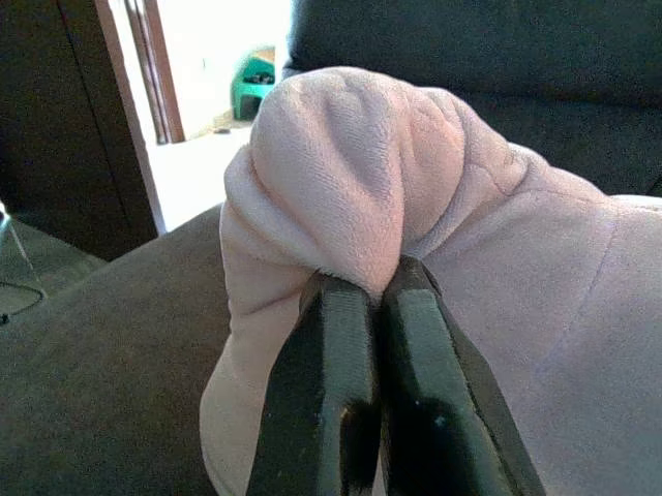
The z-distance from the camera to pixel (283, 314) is 11.3 centimeters.
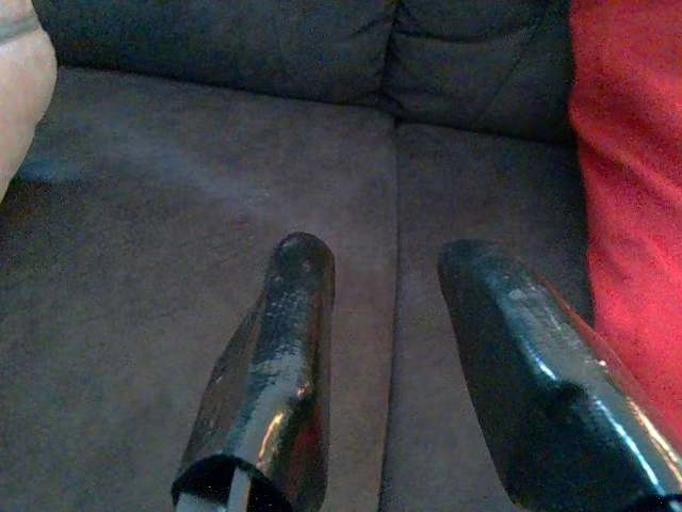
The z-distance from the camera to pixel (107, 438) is 24.8 centimeters.
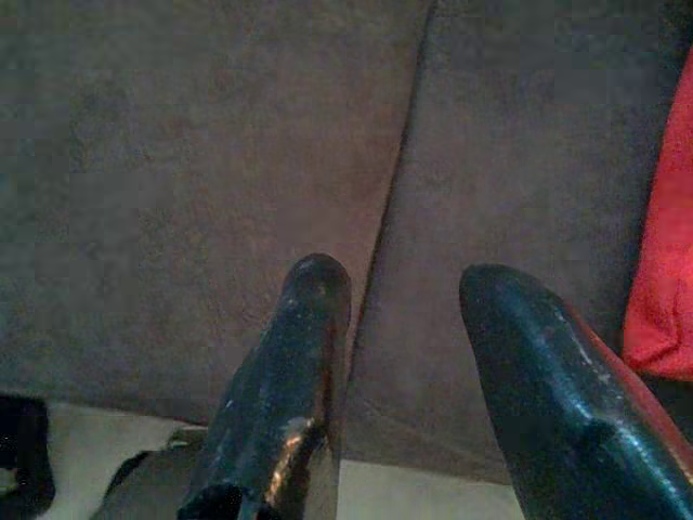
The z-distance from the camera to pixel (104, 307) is 20.7 centimeters.
